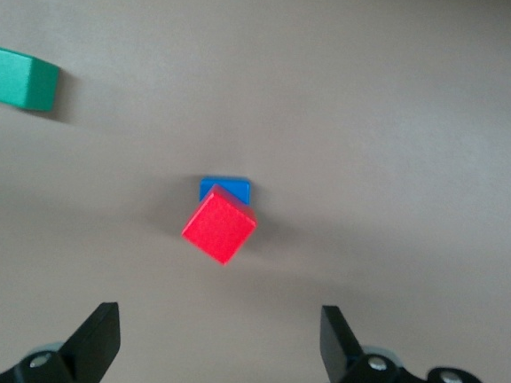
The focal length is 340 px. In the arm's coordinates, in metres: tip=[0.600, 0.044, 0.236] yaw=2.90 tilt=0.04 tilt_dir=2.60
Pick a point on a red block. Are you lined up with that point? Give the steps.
Red block: pixel (221, 224)
Where the gripper would land: (226, 240)
Offset right in the picture: about -0.004 m
Offset up in the picture: about 0.013 m
Picture right, in the arm's axes = (cos(yaw), sin(yaw)) = (cos(2.90), sin(2.90)) = (-0.971, 0.239)
Picture up, in the arm's axes = (-sin(yaw), cos(yaw)) = (-0.239, -0.971)
Move = offset right * picture right + offset up * picture up = -0.004 * (-0.971, 0.239) + 0.013 * (-0.239, -0.971) = (0.001, -0.014) m
Goal = tip + move = (0.600, 0.044) + (0.001, -0.014) = (0.601, 0.030) m
Distance to move = sqrt(0.001^2 + (-0.014)^2) = 0.014 m
Lined up (within 0.02 m)? 0.014 < 0.02, so yes
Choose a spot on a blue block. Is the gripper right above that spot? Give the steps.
Blue block: pixel (237, 186)
Where the gripper would land: (226, 240)
Offset right in the picture: about 0.010 m
Offset up in the picture: about 0.039 m
Picture right, in the arm's axes = (cos(yaw), sin(yaw)) = (cos(2.90), sin(2.90)) = (-0.971, 0.239)
Picture up, in the arm's axes = (-sin(yaw), cos(yaw)) = (-0.239, -0.971)
Move = offset right * picture right + offset up * picture up = 0.010 * (-0.971, 0.239) + 0.039 * (-0.239, -0.971) = (-0.019, -0.035) m
Goal = tip + move = (0.600, 0.044) + (-0.019, -0.035) = (0.581, 0.009) m
Distance to move = sqrt((-0.019)^2 + (-0.035)^2) = 0.040 m
Lined up (within 0.02 m)? 0.040 >= 0.02, so no
